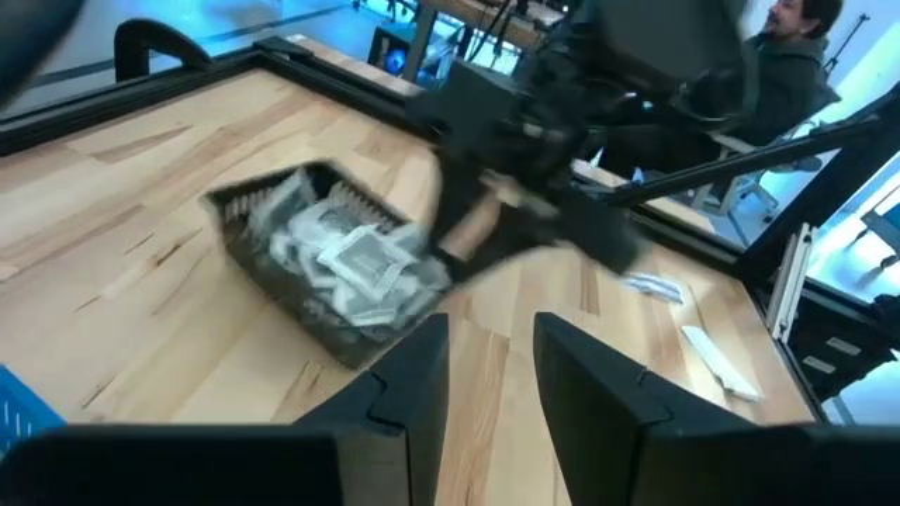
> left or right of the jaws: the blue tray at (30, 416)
Left, as far as I can tell.
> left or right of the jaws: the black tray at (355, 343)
Left, as far as I can tell.
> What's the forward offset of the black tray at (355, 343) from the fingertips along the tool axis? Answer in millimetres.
About 159 millimetres.
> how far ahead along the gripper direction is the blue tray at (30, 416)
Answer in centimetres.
4.9 centimetres in the pointing direction.
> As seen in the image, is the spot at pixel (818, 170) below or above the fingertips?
In the image, the spot at pixel (818, 170) is above the fingertips.
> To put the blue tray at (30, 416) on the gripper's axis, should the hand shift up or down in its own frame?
To aim directly at the blue tray at (30, 416), the end effector must shift, in its own frame, down.
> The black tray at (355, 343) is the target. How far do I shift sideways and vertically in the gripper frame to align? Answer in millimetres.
Move the gripper 74 millimetres left and 96 millimetres down.
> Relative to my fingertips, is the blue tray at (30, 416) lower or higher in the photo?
The blue tray at (30, 416) is lower in the photo.
